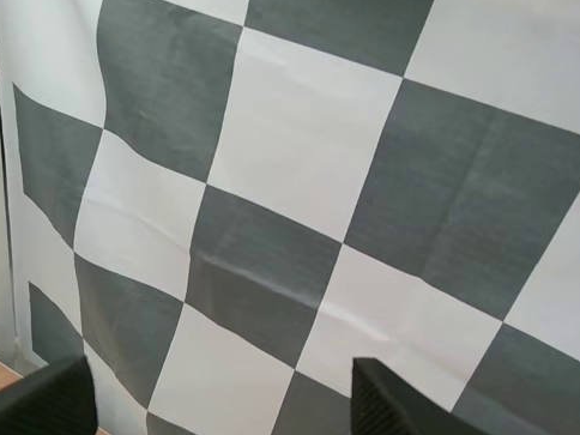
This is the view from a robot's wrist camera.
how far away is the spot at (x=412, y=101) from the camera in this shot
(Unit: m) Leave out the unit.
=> 0.382
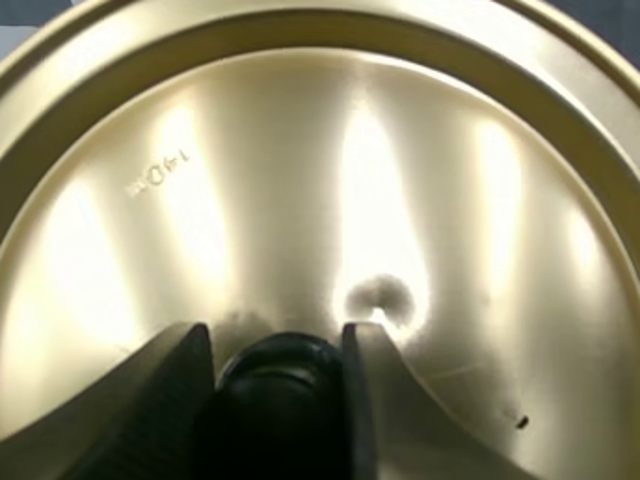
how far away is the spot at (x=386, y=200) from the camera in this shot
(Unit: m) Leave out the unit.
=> 0.150
